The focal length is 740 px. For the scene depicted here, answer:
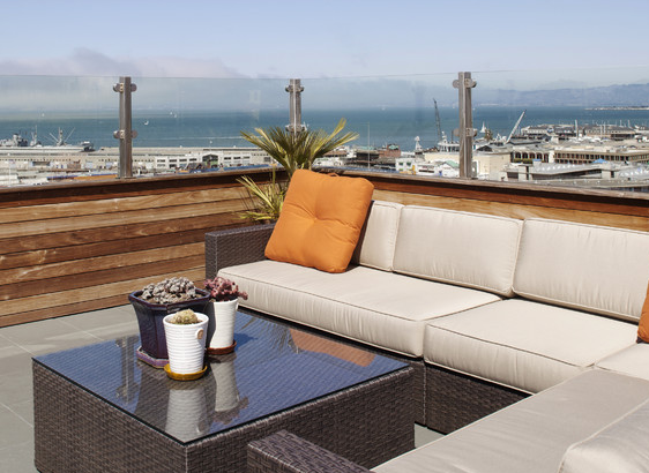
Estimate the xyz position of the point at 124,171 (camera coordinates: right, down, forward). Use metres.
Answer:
(-1.33, -0.43, 4.82)

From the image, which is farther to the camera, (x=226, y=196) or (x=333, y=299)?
(x=226, y=196)

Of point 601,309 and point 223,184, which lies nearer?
point 601,309

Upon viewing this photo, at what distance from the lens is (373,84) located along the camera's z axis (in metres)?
5.28

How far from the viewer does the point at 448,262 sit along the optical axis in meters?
3.69

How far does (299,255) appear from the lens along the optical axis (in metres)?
4.07

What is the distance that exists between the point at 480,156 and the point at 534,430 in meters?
2.65

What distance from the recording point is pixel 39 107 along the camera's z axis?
4400mm

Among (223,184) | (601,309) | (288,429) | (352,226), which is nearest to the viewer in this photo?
(288,429)

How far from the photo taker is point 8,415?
121 inches

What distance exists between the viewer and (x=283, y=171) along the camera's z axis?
554 cm

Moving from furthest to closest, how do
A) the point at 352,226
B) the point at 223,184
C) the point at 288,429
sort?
the point at 223,184
the point at 352,226
the point at 288,429

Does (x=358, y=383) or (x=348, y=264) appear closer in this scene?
(x=358, y=383)

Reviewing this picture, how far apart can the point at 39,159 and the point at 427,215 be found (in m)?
2.38

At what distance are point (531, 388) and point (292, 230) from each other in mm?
1809

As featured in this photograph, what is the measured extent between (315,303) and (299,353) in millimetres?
703

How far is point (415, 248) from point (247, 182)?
6.17 ft

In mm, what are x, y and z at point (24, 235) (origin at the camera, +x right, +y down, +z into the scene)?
(-1841, -1, 4408)

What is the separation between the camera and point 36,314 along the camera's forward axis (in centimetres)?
452

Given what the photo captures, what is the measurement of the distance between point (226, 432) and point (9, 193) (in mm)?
2902

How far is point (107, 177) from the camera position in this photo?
4.73 m

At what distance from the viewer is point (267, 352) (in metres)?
2.77

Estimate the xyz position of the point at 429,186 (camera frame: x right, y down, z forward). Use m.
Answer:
(0.64, -0.32, 4.72)
